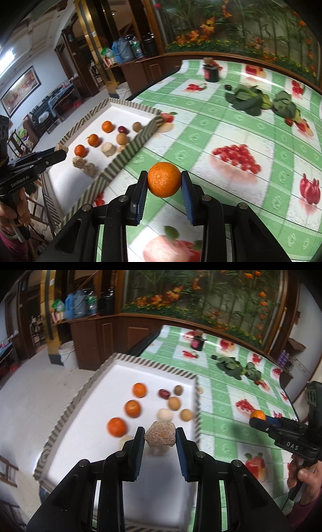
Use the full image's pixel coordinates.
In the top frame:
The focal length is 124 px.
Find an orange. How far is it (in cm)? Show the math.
Location: (164, 179)
Endpoints: (164, 161), (164, 198)
Size in pixels = 198 - 161 = 37 px
Actual size: about 3.3 cm
Depth = focal length * actual size / size in pixels = 124 * 3.3 / 37 = 11.1 cm
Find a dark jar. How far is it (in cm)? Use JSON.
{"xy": [211, 73], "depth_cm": 36.6}
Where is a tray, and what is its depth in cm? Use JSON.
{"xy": [129, 155], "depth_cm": 23.5}
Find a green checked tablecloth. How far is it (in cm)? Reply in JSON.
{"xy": [221, 129], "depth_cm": 23.8}
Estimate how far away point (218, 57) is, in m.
0.84
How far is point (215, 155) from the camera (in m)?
0.20
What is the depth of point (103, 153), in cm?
24.5
